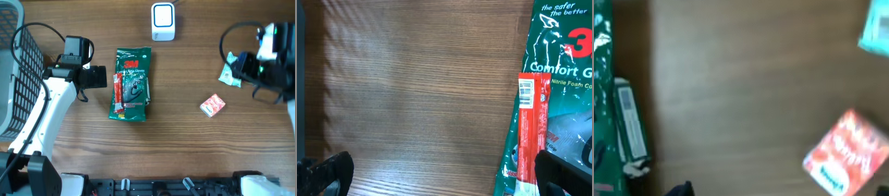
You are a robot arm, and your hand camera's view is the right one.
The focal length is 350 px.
Measured across, the red box at pixel (849, 154) comes to 75 mm.
